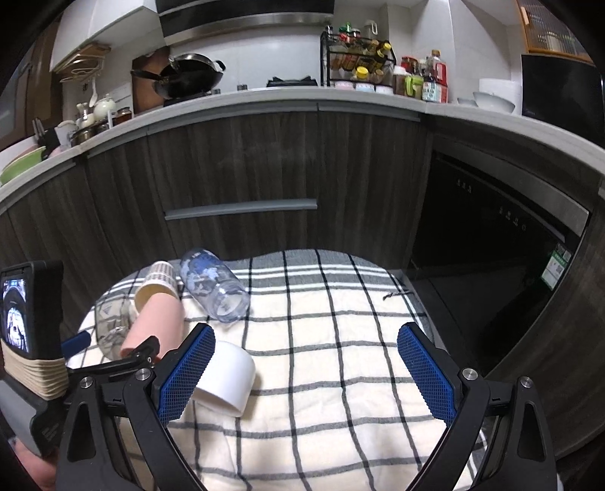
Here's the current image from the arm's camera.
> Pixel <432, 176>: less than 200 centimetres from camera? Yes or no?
Yes
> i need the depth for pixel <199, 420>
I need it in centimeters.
19.1 centimetres
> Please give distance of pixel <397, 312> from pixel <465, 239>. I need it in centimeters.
43.9 centimetres
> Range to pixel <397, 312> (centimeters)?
32.1 centimetres
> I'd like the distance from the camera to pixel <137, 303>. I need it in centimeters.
27.0 centimetres
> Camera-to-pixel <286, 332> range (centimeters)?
30.1 centimetres
